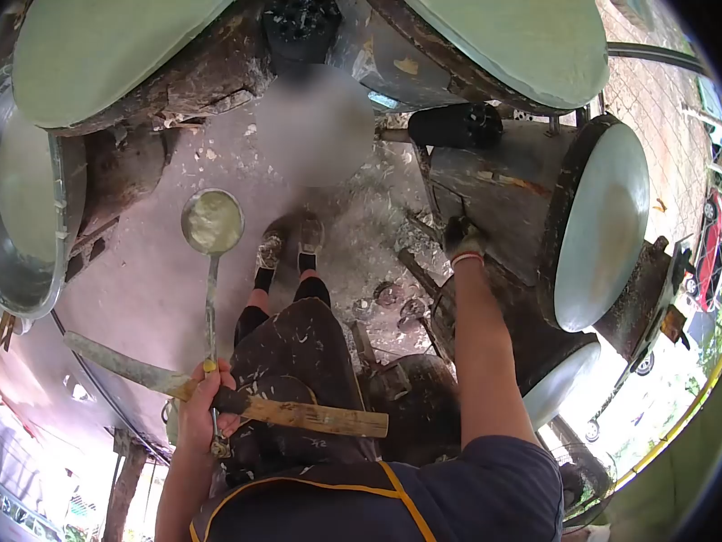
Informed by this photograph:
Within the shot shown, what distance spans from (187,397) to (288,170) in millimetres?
881

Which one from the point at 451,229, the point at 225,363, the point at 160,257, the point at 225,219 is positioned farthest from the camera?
the point at 160,257

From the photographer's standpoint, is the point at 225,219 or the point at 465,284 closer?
the point at 225,219

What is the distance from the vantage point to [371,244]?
3.787 feet

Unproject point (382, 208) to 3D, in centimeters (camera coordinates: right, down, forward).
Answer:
(8.9, -25.0, 108.6)

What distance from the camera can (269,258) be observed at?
1008 mm

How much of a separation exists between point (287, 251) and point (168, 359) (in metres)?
0.96

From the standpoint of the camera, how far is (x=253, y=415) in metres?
0.25

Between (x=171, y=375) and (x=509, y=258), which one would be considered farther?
(x=509, y=258)

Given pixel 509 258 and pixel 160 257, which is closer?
pixel 509 258

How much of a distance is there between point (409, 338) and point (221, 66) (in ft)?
4.66

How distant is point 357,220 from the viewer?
109.5 centimetres

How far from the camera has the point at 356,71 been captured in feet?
1.30

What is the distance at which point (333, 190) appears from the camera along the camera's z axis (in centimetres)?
101.5

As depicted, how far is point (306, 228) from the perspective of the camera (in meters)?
1.03

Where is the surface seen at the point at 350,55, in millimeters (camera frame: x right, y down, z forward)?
(-8, -353, 353)

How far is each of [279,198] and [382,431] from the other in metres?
0.92

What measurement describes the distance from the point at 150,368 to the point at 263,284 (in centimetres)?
79.8

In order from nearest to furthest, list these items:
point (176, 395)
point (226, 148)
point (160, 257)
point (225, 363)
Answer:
point (176, 395), point (225, 363), point (226, 148), point (160, 257)

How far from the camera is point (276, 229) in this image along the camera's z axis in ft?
3.23

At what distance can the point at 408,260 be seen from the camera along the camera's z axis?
3.595 feet

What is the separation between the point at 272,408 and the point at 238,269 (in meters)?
0.89

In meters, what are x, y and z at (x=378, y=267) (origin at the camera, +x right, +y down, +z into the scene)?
(0.078, -0.015, 1.210)
